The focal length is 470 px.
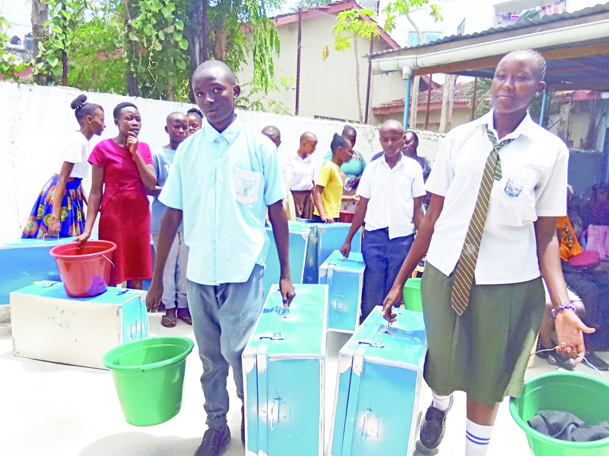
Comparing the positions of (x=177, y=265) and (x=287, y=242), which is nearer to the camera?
(x=287, y=242)

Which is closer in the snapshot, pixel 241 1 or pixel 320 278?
pixel 320 278

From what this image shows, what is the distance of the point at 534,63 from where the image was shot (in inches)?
72.5

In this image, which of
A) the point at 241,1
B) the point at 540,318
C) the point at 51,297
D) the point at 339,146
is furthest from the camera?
the point at 241,1

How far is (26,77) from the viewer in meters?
4.86

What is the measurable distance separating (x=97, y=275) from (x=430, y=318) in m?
2.37

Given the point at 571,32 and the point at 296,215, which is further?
the point at 296,215

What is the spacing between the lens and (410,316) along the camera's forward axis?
8.93 ft

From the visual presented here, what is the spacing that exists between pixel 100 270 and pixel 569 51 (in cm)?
489

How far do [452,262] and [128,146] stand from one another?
2671 mm

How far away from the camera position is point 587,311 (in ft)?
13.1

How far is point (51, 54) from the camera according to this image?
4.95m

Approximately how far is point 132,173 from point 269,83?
4095mm

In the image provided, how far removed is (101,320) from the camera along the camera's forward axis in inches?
128

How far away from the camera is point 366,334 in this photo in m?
2.39

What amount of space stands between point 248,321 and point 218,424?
0.59 m

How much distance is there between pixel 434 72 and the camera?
646cm

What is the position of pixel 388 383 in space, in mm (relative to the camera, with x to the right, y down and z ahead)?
(374, 688, 2074)

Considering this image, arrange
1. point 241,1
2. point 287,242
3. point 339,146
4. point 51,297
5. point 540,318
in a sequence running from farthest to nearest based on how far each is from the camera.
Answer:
point 241,1 → point 339,146 → point 51,297 → point 287,242 → point 540,318

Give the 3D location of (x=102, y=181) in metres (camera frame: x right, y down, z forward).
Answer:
(-1.55, -0.36, 3.60)

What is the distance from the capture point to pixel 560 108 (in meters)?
9.33

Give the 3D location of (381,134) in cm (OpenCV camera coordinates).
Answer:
(58, -70, 352)

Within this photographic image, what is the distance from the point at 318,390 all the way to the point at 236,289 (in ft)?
1.93
